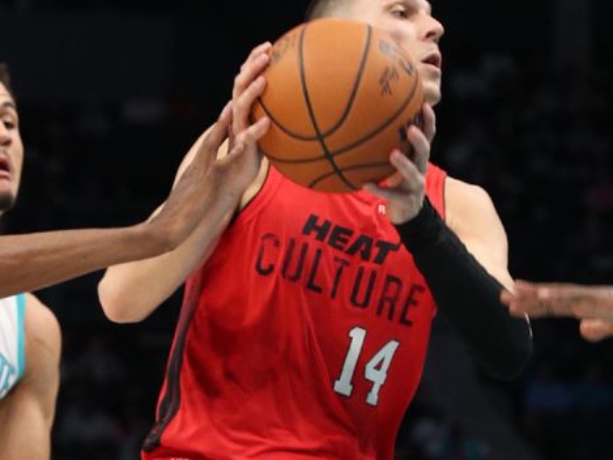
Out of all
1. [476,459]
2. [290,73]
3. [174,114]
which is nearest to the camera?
[290,73]

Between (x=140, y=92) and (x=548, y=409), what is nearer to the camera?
(x=548, y=409)

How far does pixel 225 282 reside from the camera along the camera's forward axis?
4269 mm

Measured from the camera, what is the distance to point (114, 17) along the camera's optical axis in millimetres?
20076

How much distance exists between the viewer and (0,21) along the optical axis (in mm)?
19461

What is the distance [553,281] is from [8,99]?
12702 millimetres

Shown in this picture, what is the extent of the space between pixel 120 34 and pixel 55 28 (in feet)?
2.56

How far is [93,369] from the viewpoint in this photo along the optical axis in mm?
16708

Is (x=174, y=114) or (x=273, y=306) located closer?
(x=273, y=306)

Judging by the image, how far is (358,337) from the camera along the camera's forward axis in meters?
4.29

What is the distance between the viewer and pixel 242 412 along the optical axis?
4.23 meters

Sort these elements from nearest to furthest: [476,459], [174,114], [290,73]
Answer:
[290,73], [476,459], [174,114]

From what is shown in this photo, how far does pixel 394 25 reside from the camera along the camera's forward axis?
4.47 meters

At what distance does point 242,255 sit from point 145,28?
53.1 feet

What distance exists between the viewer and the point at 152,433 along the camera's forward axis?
14.2 ft

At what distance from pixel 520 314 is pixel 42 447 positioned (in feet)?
6.72

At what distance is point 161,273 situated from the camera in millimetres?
4125

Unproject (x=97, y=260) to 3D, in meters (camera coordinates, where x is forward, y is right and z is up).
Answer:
(3.44, -0.42, -0.06)

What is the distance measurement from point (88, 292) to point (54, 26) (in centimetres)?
384

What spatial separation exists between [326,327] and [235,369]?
0.80ft

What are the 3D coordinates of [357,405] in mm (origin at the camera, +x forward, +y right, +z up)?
(4289, 126, -436)

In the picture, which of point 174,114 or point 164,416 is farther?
point 174,114

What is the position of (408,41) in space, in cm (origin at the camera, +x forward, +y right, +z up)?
(443, 26, 48)
